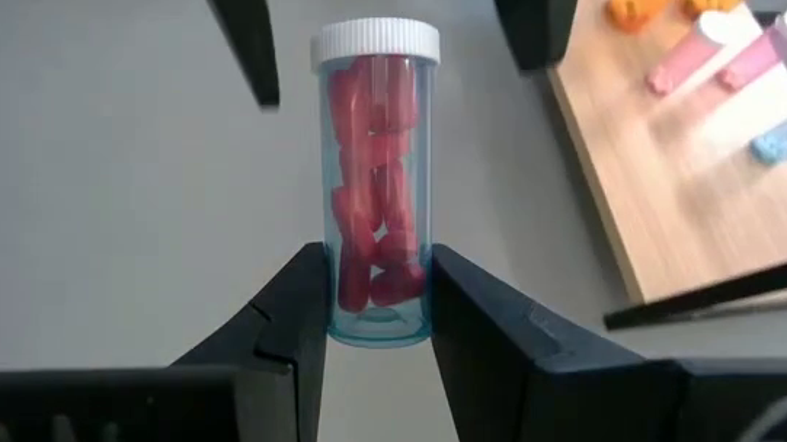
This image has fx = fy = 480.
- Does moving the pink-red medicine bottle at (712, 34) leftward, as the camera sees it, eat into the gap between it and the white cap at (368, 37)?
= yes
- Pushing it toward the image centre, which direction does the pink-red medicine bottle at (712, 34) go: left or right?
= left
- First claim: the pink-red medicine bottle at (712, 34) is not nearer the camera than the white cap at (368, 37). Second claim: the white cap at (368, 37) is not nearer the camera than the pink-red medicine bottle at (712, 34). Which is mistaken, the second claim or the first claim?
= the second claim
